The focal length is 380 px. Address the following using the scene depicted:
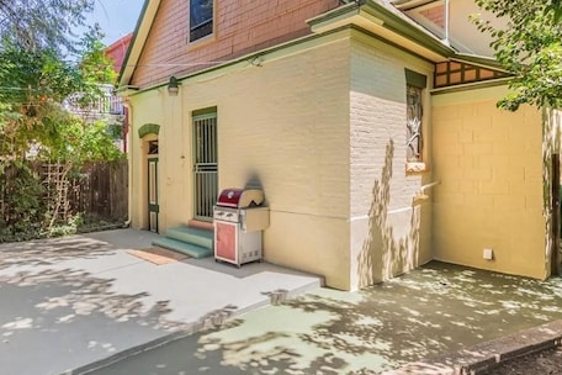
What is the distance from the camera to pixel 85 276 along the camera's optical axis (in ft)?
18.6

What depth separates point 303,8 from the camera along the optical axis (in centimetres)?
628

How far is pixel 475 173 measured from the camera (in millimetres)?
7191

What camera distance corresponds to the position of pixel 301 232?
626 centimetres

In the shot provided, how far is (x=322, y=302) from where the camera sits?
5.19 metres

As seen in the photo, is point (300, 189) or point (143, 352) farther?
point (300, 189)

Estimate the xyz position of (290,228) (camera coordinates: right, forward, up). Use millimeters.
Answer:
(128, 6409, -689)

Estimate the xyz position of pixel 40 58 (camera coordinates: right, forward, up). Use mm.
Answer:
(-5153, 7478, 2759)

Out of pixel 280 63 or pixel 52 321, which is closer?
pixel 52 321

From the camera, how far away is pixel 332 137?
19.1ft

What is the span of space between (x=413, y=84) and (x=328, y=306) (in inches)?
169

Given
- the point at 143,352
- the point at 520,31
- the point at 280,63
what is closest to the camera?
the point at 143,352

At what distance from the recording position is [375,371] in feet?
11.2

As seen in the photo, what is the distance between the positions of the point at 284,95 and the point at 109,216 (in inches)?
291

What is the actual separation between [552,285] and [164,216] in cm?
748

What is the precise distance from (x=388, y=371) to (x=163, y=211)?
6992 millimetres

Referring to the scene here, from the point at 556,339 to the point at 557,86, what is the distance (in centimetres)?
258

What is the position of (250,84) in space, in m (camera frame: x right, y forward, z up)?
(-0.58, 6.97, 1.92)

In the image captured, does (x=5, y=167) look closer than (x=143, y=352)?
No

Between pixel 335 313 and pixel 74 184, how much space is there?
8735mm

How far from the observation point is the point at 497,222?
698 centimetres

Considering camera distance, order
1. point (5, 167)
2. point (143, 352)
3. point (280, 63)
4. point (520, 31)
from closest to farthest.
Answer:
point (143, 352) → point (520, 31) → point (280, 63) → point (5, 167)

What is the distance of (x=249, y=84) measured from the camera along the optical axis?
275 inches
